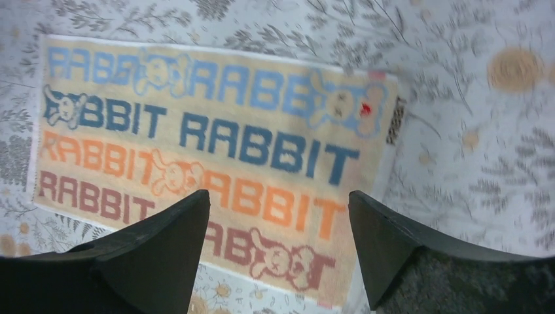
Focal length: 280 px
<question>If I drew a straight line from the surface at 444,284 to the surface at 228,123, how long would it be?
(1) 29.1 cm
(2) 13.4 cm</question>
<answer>1</answer>
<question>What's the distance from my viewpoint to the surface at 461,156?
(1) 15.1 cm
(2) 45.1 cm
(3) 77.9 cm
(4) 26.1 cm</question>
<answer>4</answer>
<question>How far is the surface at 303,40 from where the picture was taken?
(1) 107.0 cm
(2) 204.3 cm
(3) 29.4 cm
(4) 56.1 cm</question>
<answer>3</answer>
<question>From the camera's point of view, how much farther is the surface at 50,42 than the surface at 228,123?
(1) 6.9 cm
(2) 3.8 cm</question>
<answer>1</answer>
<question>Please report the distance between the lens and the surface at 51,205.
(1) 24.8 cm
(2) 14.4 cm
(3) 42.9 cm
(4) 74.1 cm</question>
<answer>3</answer>
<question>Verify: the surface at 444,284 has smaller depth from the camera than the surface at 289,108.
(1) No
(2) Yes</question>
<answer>2</answer>
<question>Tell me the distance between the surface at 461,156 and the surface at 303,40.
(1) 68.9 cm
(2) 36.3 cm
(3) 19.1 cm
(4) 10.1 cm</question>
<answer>3</answer>
